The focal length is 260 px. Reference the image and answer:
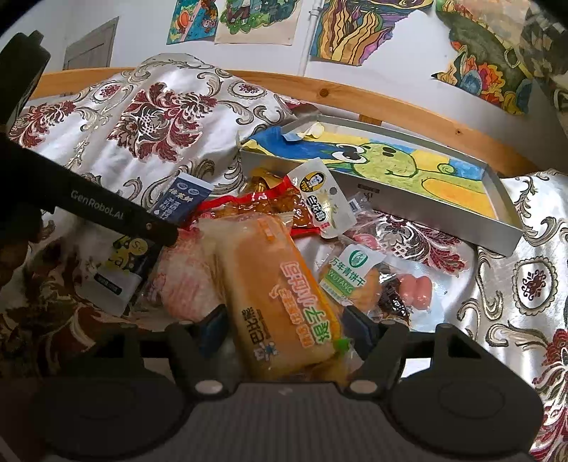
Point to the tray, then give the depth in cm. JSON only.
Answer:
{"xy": [426, 209], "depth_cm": 23.5}

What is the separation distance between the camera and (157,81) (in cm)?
33.6

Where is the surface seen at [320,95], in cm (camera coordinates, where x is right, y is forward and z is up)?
(7.0, 47.8, 31.4)

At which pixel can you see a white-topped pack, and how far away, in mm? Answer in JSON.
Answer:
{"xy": [319, 195], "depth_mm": 243}

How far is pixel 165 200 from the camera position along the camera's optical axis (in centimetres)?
23.4

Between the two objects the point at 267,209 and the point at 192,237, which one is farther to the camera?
the point at 267,209

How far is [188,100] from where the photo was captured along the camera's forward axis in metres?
0.347

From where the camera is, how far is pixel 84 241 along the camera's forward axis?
0.180 m

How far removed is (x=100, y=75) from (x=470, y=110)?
0.820 meters

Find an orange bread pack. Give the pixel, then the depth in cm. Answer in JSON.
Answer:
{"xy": [280, 295], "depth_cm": 11.8}

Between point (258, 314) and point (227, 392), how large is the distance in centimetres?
6.3

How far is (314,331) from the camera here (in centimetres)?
11.1

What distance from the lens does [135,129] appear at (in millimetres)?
288

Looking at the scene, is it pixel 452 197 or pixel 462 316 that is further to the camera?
pixel 452 197

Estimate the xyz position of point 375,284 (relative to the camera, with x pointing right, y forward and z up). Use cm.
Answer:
(6.3, 17.9, -2.7)

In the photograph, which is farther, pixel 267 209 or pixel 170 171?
pixel 170 171

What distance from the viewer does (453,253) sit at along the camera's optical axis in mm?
227

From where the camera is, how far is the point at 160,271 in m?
0.176

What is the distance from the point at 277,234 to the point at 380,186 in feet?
0.499

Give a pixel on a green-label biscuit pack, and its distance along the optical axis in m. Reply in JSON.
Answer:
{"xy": [351, 273], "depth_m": 0.181}

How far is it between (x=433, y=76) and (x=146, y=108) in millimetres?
553
